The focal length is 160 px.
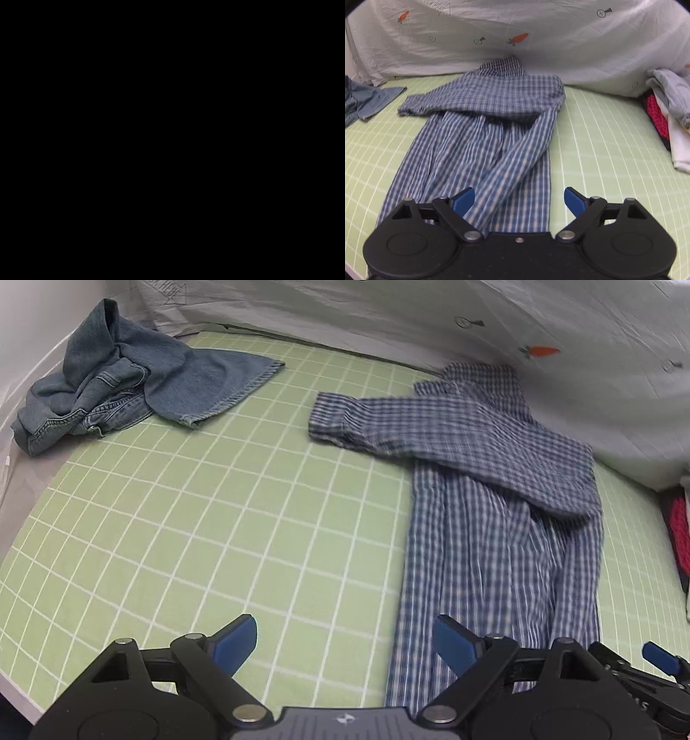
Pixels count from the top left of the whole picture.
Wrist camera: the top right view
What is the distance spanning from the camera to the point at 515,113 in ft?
1.004

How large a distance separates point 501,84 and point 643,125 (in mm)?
471

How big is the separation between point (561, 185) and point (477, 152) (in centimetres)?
14.9

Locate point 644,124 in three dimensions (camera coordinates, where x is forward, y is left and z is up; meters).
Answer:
(0.426, -0.420, 0.084)

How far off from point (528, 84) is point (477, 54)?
0.871 ft

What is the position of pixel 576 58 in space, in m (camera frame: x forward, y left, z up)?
(0.443, -0.179, 0.293)

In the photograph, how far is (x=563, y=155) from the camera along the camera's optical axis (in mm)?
305

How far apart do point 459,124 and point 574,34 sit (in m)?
0.415

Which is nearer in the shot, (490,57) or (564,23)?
(564,23)

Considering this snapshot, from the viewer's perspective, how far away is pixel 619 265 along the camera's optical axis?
0.034 meters

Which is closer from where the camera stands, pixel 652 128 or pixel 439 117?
pixel 439 117

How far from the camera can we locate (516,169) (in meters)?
0.234

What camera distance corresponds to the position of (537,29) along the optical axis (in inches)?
14.93

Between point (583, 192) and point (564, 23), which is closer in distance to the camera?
point (583, 192)

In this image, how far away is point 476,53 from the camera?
19.25 inches

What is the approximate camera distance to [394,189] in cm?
19.9

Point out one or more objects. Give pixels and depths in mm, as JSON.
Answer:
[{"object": "white sheet", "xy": [560, 43], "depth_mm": 409}]

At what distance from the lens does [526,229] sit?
0.649 feet
